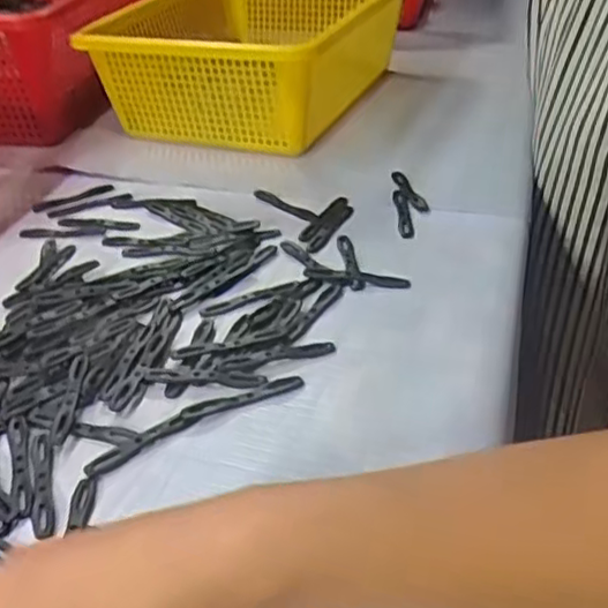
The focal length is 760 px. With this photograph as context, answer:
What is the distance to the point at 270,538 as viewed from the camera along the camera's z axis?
0.715 ft

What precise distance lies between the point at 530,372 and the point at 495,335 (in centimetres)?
30.3

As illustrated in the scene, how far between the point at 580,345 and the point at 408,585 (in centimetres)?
50.9

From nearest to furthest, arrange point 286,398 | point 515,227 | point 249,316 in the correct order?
point 286,398 → point 249,316 → point 515,227

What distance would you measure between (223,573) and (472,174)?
590mm

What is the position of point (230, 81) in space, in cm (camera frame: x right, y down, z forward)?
(-6.2, -18.6, 63.9)

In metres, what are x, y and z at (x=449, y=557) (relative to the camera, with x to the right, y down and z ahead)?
(0.044, 0.077, 0.233)

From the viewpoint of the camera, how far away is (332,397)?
0.413 meters

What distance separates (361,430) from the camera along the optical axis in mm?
393

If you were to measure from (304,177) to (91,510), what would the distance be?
1.142 feet

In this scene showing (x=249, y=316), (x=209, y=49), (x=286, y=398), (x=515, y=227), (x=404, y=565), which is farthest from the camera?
(x=209, y=49)

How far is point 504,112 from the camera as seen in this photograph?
0.760m

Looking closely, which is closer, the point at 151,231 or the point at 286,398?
the point at 286,398

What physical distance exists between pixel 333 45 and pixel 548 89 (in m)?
0.213

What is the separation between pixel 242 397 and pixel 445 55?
60.2 centimetres

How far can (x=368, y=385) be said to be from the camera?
41.5 cm

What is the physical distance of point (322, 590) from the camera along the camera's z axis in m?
0.226

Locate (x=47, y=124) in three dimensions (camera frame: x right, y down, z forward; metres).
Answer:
(-0.239, -0.168, 0.708)

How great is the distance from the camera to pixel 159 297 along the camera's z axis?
50.0 centimetres

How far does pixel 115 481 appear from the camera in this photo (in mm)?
371

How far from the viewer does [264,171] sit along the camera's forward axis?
645 mm

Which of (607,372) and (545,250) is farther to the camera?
(607,372)

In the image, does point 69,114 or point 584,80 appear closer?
point 584,80
